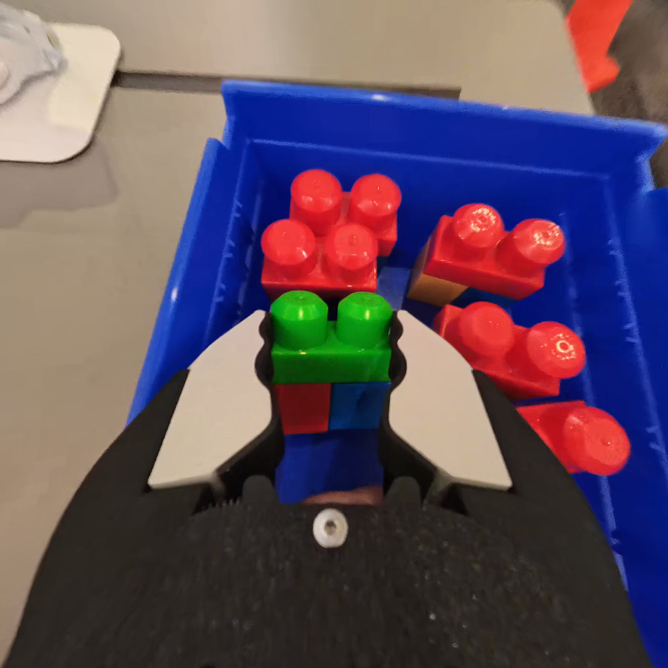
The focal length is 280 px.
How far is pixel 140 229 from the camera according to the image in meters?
0.226

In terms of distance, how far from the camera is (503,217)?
0.619 feet

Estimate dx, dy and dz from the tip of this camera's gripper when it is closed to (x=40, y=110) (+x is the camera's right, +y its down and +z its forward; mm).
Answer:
(-261, -190, 107)

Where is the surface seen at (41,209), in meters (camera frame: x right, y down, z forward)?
(-0.237, -0.101, 0.228)

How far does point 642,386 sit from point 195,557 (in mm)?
179

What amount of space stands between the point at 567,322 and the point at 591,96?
1.875 metres

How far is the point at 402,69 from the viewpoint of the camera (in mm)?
287

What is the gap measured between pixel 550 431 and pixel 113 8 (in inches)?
21.13

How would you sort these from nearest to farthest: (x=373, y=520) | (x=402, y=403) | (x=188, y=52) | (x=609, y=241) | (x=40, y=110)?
(x=373, y=520)
(x=402, y=403)
(x=609, y=241)
(x=40, y=110)
(x=188, y=52)

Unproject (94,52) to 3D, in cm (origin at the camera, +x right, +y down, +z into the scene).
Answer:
(-23.2, -27.3, 27.2)

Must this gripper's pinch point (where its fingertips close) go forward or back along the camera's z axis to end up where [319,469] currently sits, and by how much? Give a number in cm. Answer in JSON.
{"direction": "forward", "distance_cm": 3.5}

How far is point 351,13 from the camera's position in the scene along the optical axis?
0.307 meters

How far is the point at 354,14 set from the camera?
0.307 meters

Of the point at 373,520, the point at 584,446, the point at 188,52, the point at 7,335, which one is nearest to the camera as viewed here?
the point at 373,520

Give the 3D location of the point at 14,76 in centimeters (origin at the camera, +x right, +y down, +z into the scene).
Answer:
(-28.8, -23.3, 25.3)

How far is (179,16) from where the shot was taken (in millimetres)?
297

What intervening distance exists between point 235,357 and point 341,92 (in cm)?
13.4

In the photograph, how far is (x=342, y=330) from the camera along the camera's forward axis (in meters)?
0.128

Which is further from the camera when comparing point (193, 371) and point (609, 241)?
point (609, 241)

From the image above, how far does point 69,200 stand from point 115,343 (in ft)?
0.447

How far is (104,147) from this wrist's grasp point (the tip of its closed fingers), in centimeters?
27.4

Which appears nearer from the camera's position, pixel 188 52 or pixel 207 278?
pixel 207 278

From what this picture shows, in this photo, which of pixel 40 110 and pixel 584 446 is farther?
pixel 40 110

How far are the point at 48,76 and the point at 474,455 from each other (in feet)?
1.467

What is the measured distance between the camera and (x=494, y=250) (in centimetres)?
16.2

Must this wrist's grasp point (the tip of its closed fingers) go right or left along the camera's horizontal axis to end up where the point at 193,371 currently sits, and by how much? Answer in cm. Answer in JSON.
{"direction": "left", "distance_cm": 4.4}

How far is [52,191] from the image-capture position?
23.3cm
